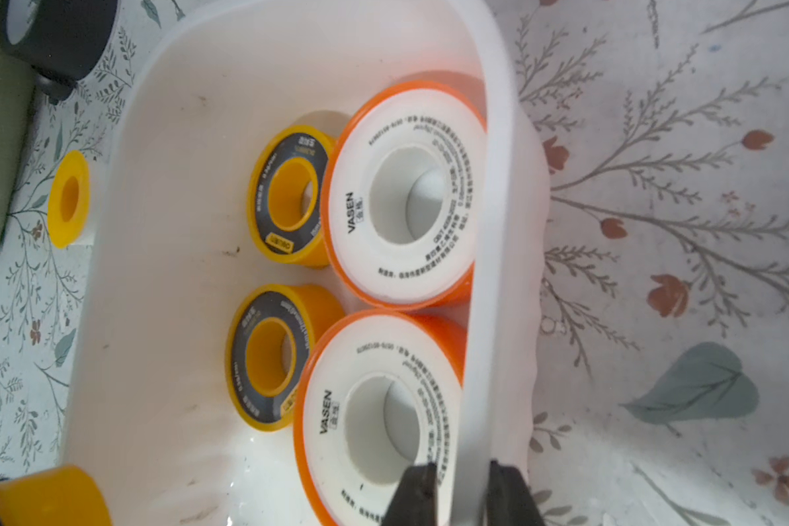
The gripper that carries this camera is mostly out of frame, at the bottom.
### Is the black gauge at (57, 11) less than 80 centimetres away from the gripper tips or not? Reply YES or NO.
YES

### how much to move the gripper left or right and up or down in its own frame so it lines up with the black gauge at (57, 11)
left: 27.9 centimetres, up: 8.3 centimetres

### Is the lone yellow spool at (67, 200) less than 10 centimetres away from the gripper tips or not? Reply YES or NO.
NO

